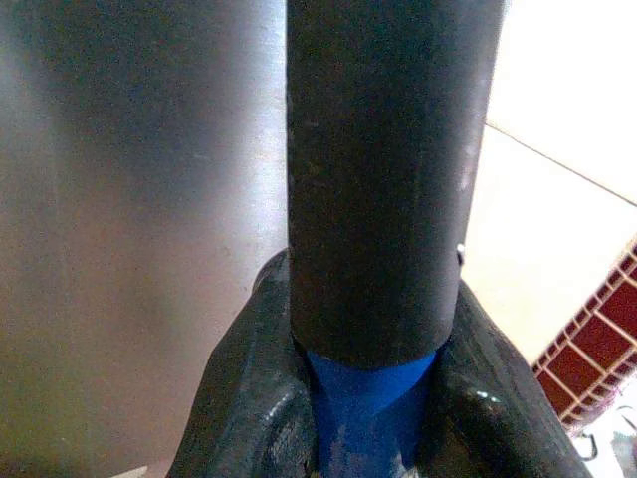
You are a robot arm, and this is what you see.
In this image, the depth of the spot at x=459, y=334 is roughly 6.4 cm.
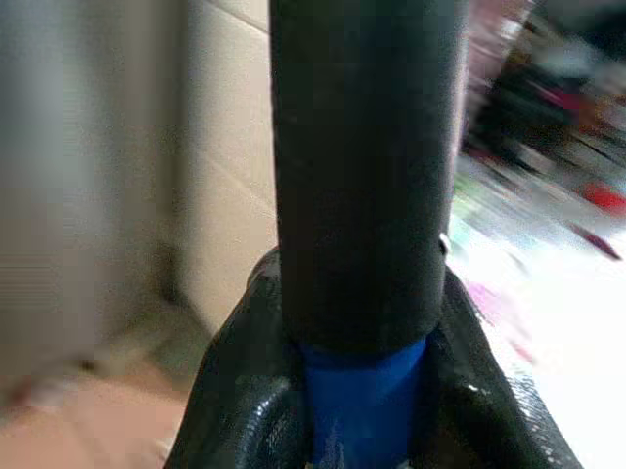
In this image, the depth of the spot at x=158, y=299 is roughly 87.8 cm.
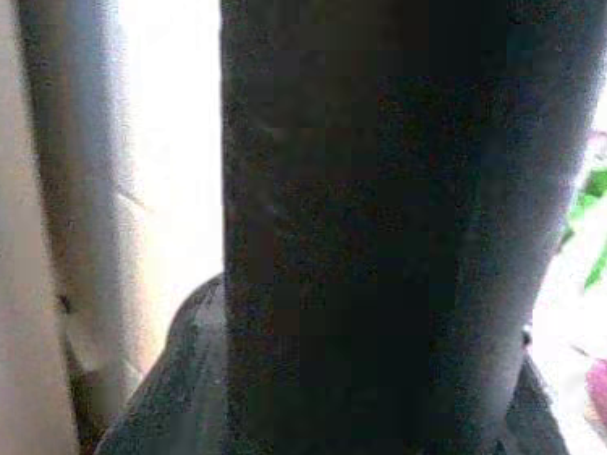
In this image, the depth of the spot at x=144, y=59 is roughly 53.0 cm.
